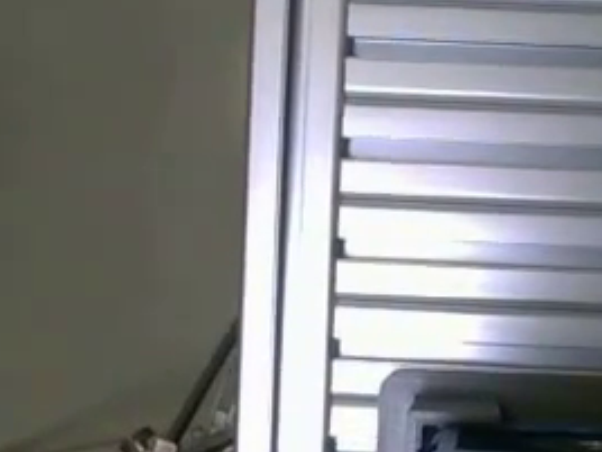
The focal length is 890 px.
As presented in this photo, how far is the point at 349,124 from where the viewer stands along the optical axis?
0.371 metres

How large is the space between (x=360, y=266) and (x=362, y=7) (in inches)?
4.16

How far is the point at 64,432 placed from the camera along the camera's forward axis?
121.9 centimetres

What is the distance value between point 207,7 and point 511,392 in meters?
0.964

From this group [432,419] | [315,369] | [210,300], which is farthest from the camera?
[210,300]

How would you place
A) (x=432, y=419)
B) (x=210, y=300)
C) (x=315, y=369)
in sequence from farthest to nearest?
(x=210, y=300), (x=315, y=369), (x=432, y=419)

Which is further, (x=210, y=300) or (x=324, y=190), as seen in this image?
(x=210, y=300)

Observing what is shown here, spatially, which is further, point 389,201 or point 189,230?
point 189,230

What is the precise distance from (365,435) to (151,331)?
2.849 ft

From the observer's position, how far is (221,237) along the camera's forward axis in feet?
3.889

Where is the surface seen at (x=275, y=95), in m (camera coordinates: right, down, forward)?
(-0.009, -0.053, 0.377)

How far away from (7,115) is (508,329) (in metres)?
1.058

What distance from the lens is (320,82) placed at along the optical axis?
0.375 m

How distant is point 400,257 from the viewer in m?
0.362

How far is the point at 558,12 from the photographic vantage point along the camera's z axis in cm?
35.6

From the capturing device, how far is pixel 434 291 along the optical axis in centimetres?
35.6

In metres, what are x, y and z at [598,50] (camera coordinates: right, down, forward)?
(0.119, -0.071, 0.351)

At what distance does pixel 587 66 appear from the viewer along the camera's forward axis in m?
0.351

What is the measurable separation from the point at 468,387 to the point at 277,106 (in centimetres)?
13.8

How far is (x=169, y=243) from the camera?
1.202 m

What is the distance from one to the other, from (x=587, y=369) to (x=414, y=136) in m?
0.117

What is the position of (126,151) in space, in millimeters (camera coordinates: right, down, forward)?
(-221, -94, 1229)

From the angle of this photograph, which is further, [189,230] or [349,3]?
[189,230]
